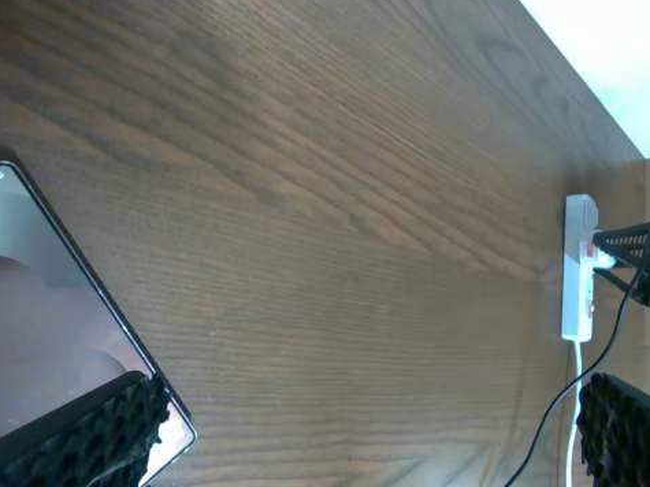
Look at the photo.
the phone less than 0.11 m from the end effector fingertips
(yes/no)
no
